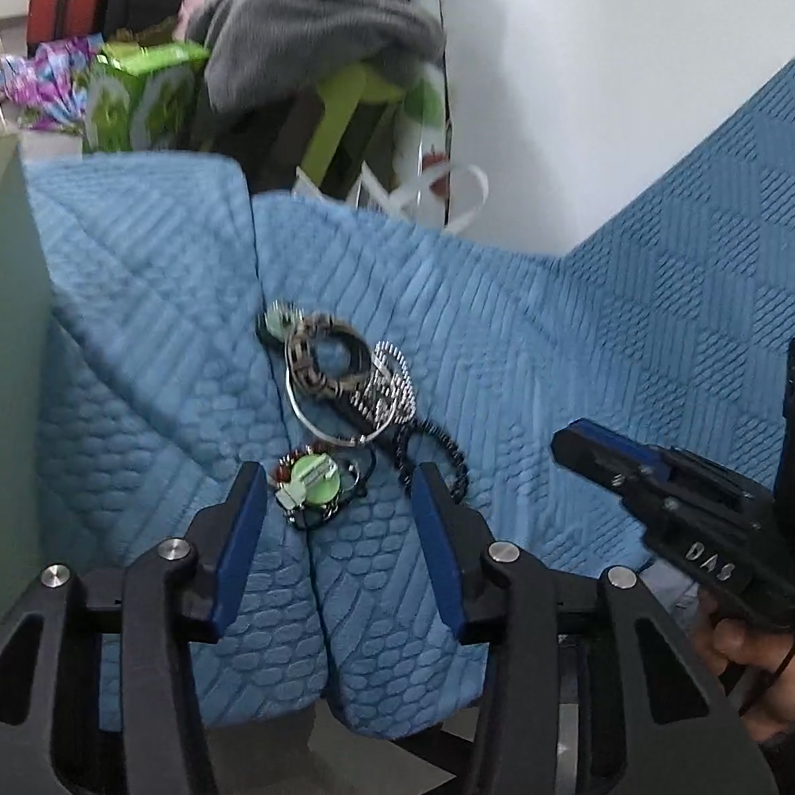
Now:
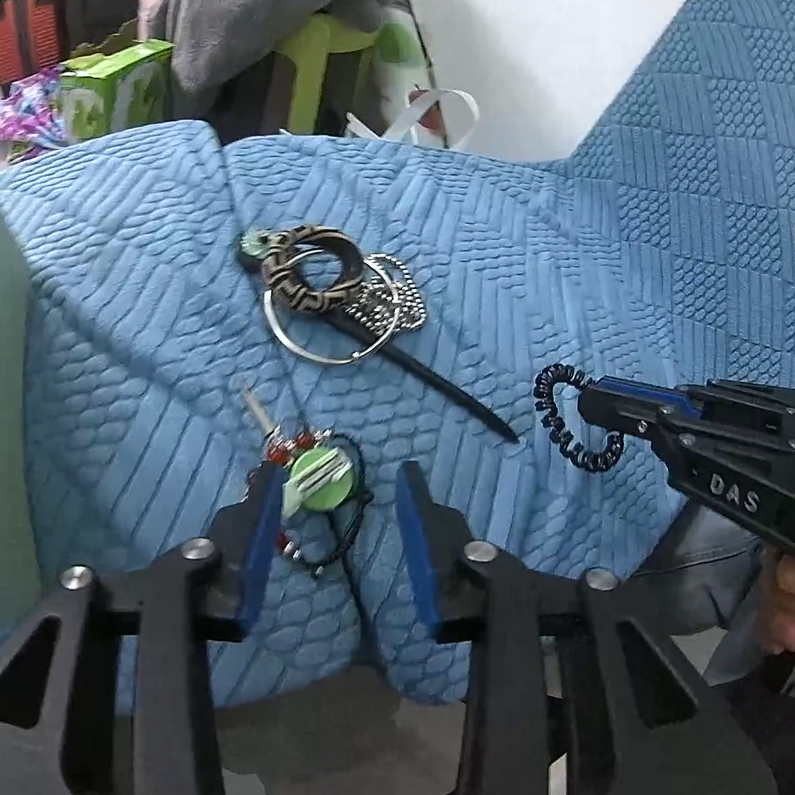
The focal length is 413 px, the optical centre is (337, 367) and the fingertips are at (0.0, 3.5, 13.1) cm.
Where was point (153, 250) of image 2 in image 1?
[178, 303]
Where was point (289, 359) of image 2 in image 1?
[295, 437]
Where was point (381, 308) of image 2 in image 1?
[380, 402]
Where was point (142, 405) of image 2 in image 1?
[158, 459]
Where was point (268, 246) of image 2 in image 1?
[291, 331]
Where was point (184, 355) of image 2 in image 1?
[201, 419]
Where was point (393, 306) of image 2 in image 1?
[391, 400]
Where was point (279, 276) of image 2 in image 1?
[304, 365]
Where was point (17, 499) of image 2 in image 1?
[30, 533]
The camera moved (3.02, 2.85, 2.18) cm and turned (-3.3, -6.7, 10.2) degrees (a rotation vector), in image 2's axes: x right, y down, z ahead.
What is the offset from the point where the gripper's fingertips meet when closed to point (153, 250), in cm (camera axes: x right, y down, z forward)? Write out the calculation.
In image 1: (178, 303)
Lens distortion: too large to triangulate
Depth: about 20.0 cm
Right of the camera: about -9.9 cm
Down from the camera: about -6.3 cm
Offset = (right, down, depth) - fingertips = (-9.9, -6.3, 20.0) - (0.0, 3.5, 13.1) = (-9.9, -9.8, 6.9) cm
If I closed now, would that point be between the fingertips? no
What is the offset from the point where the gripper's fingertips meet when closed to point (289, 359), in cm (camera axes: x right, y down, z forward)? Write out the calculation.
In image 1: (295, 437)
Lens distortion: small
Corrected for the turn = (295, 437) rotated by (3.3, 6.7, -10.2) degrees = (354, 415)
Disparity in x = 354 - 289 = 65 px
Pixels from centre = 354 - 337 = 17 px
Depth = (focal length * move right - pixels from centre * move ahead) / disparity = (413 * 3.02 - 17 * 2.18) / 65 = (1247.26 - 37.06) / 65 = 1210.2 / 65 = 18.6 cm
Right of the camera = (x - centre x) * depth / focal length = (289 - 337) * 18.6 / 413 = -2.2 cm
Down from the camera = (y - centre y) * depth / focal length = (359 - 367) * 18.6 / 413 = -0.4 cm
Offset = (right, down, depth) - fingertips = (-2.2, -0.4, 18.6) - (0.0, 3.5, 13.1) = (-2.2, -3.9, 5.5) cm
If I closed now, would that point be between the fingertips? no
